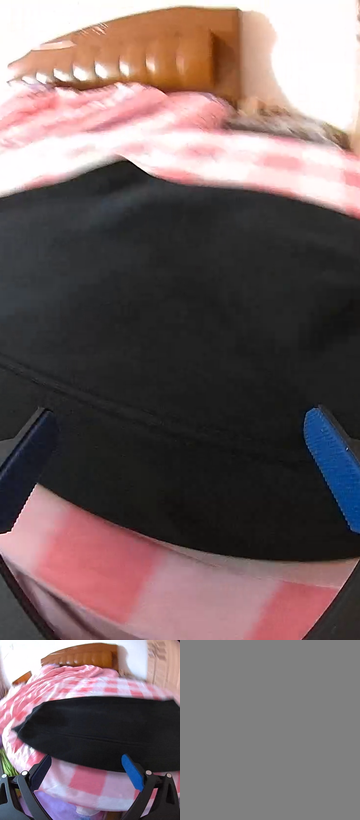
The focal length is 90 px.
Give me the range from the camera to the black pants near [101, 734]. Use metres. Leave out the unit.
Answer: 0.174
Please tell me the depth of the spot at [81, 794] as seen from the camera. Use metres. Leave out the unit.
Answer: 0.109
I need the actual distance from the black pants near [101, 734] to the spot at [153, 714], not the on-screen one. Use metres. Leave out the unit.
Answer: 0.172
Tell me: the spot at [153, 714] or the spot at [62, 672], which is nearer the camera?
Answer: spot at [153, 714]
